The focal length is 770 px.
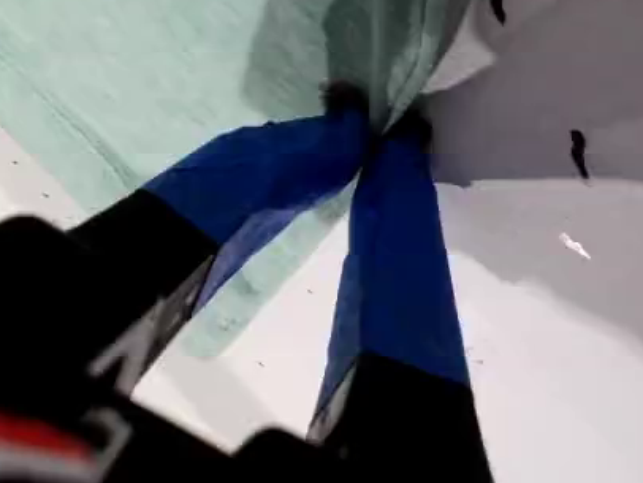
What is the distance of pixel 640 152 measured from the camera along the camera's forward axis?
0.13 metres

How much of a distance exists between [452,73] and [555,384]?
75 millimetres

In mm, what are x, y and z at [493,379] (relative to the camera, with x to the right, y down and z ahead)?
(41, 33, 186)

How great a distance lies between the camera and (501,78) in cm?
14.1

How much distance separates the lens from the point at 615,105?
0.13 meters

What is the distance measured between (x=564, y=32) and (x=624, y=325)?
0.06 meters

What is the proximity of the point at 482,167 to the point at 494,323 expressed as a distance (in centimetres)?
4.1

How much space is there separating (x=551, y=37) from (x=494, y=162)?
29 mm

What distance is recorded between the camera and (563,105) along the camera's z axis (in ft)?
0.45

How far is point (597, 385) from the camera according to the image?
16.7cm

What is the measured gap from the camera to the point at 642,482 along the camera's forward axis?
17.4cm

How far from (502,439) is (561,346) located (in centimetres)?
3.9

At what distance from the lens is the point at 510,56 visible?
0.14 metres

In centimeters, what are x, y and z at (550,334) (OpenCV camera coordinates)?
(5.0, 2.0, 16.8)

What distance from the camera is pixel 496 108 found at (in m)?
0.14

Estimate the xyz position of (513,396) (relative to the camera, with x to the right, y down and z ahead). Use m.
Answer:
(0.046, 0.037, 0.185)

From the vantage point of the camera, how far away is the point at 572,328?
0.16 meters
